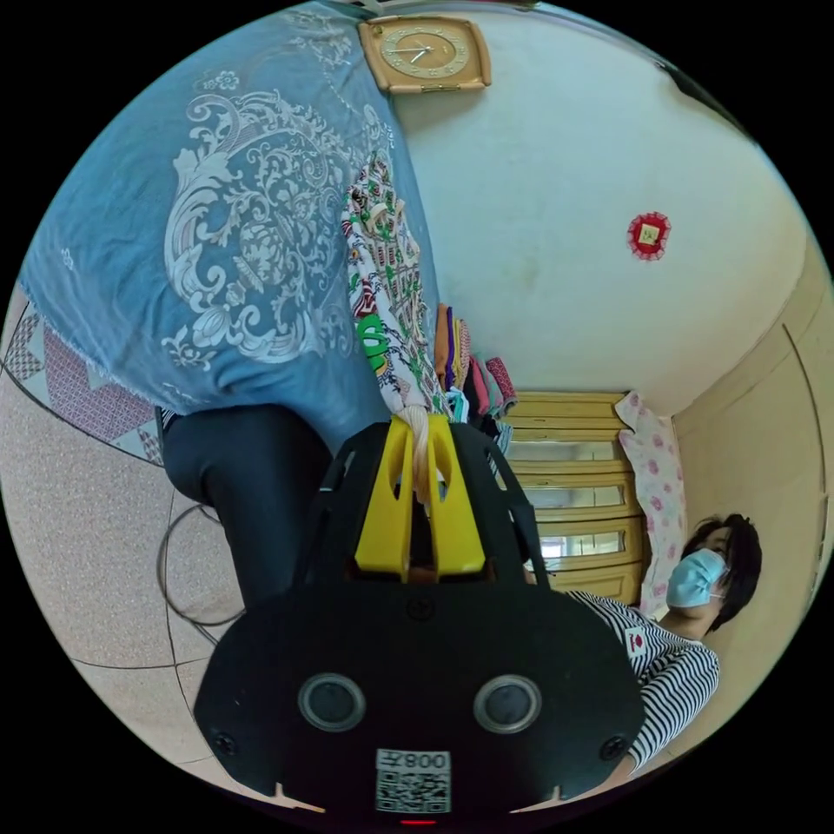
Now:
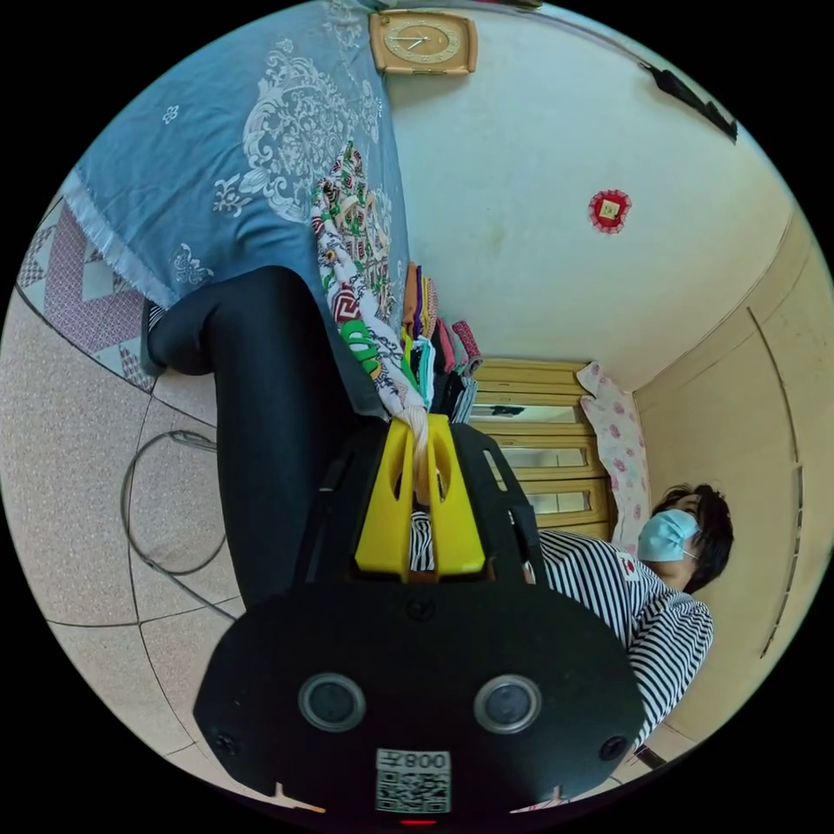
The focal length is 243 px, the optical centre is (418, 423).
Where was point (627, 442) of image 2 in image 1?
[665, 477]
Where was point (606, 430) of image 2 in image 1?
[645, 466]
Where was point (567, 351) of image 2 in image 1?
[605, 382]
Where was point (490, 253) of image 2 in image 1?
[523, 289]
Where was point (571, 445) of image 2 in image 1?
[608, 483]
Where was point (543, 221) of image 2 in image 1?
[579, 252]
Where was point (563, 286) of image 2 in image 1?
[601, 318]
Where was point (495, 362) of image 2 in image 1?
[531, 396]
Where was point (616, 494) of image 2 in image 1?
[651, 536]
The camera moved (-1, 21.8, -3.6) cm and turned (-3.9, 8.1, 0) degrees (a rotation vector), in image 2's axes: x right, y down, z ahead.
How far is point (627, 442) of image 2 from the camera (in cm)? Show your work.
In image 1: (665, 477)
Lens distortion: too large to triangulate
Estimated depth ≈ 206.7 cm
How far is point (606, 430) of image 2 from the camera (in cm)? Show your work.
In image 1: (645, 466)
Lens distortion: too large to triangulate
Estimated depth ≈ 213.7 cm
